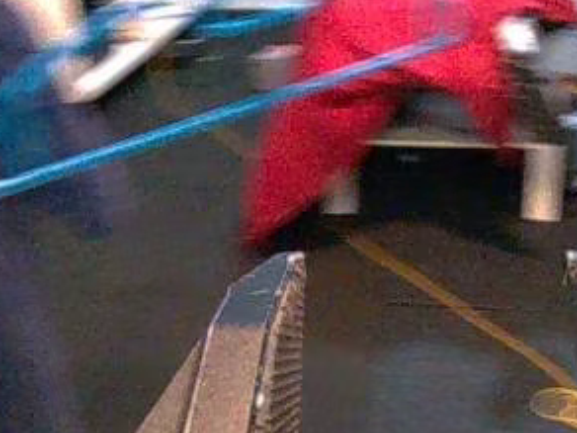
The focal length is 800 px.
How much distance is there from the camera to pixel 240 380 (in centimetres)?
8.5

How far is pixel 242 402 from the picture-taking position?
0.082 metres

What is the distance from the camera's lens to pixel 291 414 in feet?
0.293

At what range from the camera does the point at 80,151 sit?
1.892 feet
